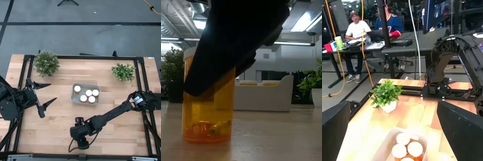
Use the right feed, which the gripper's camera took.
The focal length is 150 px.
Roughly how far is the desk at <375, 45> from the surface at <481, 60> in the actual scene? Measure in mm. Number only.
1962
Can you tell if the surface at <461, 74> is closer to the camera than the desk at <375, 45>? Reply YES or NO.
NO.
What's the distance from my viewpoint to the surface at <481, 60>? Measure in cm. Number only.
38.3
